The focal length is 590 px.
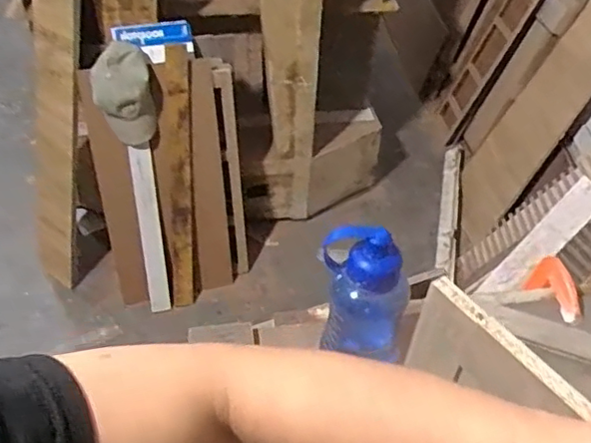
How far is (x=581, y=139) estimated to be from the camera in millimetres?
1885

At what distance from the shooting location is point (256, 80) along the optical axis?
186.4cm

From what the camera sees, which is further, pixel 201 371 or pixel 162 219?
pixel 162 219

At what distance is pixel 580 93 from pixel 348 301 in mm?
1565

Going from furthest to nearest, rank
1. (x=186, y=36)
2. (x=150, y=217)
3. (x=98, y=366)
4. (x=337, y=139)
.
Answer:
1. (x=337, y=139)
2. (x=150, y=217)
3. (x=186, y=36)
4. (x=98, y=366)

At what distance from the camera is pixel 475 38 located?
8.414 feet

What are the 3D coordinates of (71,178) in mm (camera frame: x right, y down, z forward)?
(-673, -130, 1759)

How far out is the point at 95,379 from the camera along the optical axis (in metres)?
0.311

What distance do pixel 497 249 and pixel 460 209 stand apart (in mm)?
290

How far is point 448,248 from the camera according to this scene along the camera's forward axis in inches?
87.57

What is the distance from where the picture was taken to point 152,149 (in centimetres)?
157.0

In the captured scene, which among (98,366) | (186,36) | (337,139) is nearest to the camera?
(98,366)

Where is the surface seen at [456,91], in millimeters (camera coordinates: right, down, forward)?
(761, -615, 2764)

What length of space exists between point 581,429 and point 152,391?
25.0 centimetres

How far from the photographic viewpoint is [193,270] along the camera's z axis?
195.7cm

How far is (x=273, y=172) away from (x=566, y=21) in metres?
1.206

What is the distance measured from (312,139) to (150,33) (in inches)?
31.56

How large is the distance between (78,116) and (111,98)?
0.187 meters

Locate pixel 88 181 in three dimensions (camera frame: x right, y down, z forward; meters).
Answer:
(-0.615, -0.120, 1.737)

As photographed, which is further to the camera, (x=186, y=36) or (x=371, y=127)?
(x=371, y=127)

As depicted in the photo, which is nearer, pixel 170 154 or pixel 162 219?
pixel 170 154

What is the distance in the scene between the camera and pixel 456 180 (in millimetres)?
2448

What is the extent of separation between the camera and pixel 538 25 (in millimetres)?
2153
